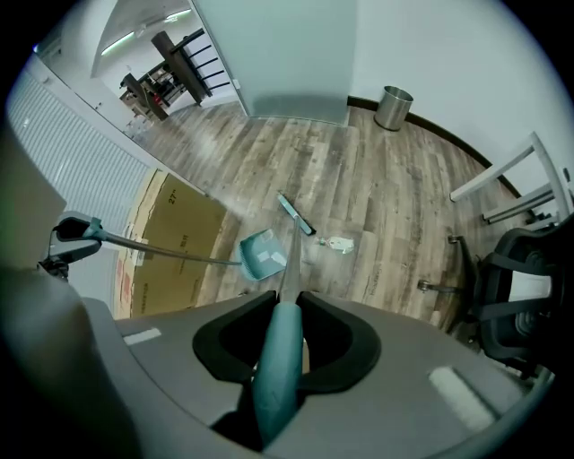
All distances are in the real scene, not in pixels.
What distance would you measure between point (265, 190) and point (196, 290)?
785mm

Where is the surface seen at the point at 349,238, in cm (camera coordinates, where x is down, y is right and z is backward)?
(6.3, 31.4, -67.9)

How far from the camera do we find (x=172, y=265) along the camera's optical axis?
0.524m

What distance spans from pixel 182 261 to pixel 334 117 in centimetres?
137.7

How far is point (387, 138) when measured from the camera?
79.1 cm

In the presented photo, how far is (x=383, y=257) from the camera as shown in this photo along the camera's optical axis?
2.045 ft

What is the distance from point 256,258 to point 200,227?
1.178ft

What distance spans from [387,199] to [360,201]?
7.13 inches

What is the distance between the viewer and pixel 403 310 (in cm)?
53.2

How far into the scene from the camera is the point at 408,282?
1.849ft

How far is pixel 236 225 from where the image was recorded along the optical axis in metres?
0.806

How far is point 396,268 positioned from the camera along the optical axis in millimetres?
596

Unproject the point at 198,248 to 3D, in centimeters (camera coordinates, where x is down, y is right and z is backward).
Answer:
(12.9, -52.0, -67.8)

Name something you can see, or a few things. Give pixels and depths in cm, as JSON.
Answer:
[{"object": "trash", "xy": [339, 244], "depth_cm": 65.0}, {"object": "dustpan", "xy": [265, 253], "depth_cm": 72.6}]

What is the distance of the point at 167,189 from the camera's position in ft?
1.406

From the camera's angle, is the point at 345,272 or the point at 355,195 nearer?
the point at 345,272

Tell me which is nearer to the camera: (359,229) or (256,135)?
(359,229)

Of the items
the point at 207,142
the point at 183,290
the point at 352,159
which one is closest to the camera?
the point at 183,290
